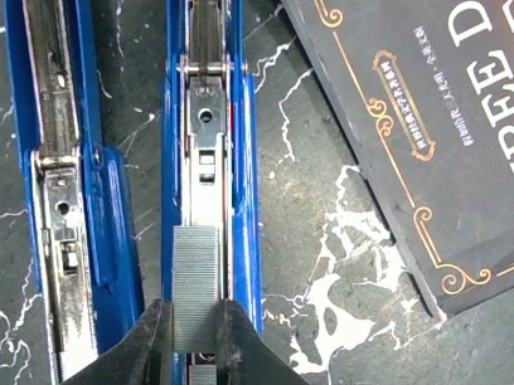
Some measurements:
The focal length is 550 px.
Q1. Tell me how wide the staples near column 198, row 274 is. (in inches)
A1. 0.5 in

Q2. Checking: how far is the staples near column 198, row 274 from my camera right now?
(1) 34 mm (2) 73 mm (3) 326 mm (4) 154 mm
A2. (4)

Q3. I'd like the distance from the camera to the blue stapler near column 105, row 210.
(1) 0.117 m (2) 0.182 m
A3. (2)

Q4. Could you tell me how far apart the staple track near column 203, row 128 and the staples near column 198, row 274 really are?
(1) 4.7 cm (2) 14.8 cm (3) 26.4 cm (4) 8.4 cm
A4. (1)

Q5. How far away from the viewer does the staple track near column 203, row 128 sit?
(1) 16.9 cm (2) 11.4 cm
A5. (1)

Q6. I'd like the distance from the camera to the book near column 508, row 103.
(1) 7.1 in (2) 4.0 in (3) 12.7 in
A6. (1)

